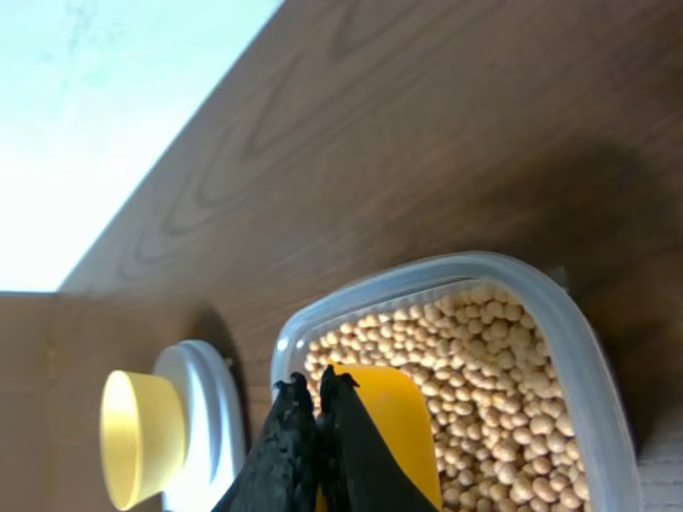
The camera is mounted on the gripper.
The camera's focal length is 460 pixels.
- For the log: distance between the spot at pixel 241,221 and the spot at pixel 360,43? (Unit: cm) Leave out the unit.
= 19.1
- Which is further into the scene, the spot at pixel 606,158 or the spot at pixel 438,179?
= spot at pixel 438,179
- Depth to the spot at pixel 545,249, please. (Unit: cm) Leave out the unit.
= 22.3
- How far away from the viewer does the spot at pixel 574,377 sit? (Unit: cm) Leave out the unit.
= 14.2
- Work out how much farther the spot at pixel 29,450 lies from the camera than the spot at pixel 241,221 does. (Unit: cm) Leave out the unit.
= 50.9
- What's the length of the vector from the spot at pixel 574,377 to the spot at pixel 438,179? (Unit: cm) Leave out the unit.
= 15.2
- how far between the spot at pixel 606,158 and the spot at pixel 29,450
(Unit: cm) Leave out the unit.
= 117.1
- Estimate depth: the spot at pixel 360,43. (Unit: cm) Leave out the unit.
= 32.6
